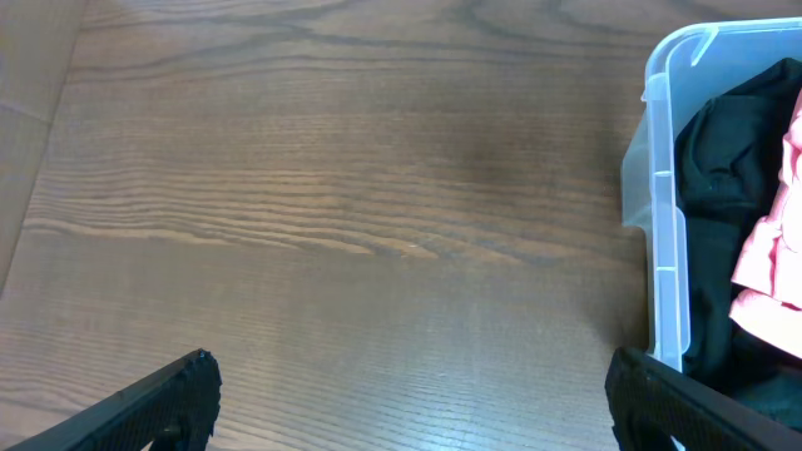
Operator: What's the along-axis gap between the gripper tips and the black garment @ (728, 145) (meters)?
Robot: approx. 0.18 meters
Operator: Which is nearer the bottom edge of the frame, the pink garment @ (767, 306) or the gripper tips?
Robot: the gripper tips
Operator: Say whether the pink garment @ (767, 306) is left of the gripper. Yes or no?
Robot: no
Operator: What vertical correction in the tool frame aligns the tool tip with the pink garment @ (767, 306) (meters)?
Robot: down by 0.07 meters
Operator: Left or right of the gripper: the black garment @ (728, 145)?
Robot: right
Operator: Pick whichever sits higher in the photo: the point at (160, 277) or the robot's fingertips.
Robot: the point at (160, 277)
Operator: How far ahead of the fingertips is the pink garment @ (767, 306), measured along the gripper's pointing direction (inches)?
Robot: approx. 4 inches
